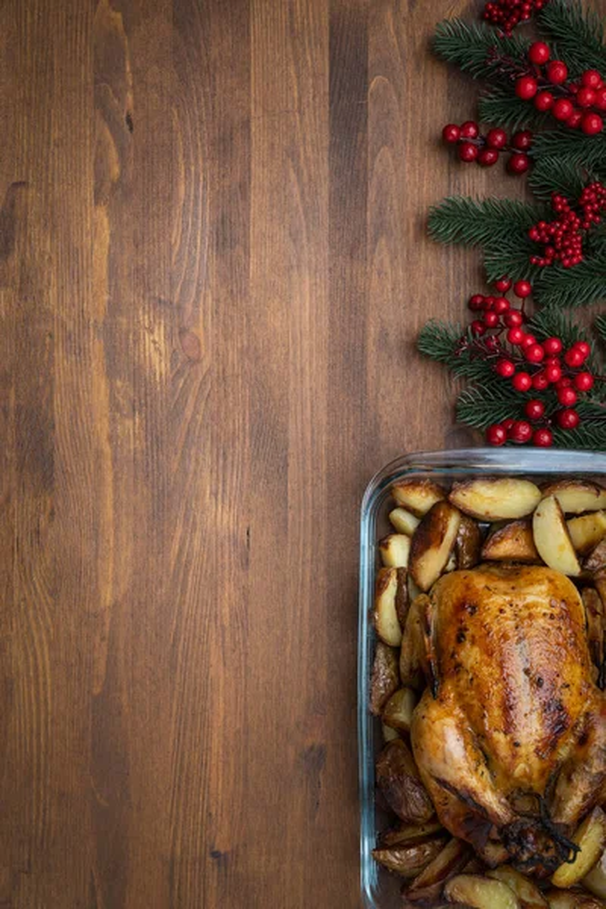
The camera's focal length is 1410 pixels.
**How far away from the viewer does the roasted potato wedge at 434,544 sit? I need it in cm.**
102.5 centimetres.

**between the spot at pixel 362,424 and the spot at pixel 476,738 which is further from camera**
The spot at pixel 362,424.

**Give me the range from the camera to the cluster of red berries at 490,146. I need it in cm.**
110.4 centimetres.

**What's the straight distance from the spot at pixel 285,73 over to the pine branch at 481,220? I need it in cm.**
19.9 centimetres.

**Is the pine branch at 481,220 less than 190 centimetres from the camera?**
Yes.

**Depth of the spot at pixel 135,541 from the viewer? I need it in cm.**
112.7 centimetres.

**I'd like to know the distance between the cluster of red berries at 490,146 and the roasted potato wedge at 434,544. I need it in cm.**
32.2 centimetres.

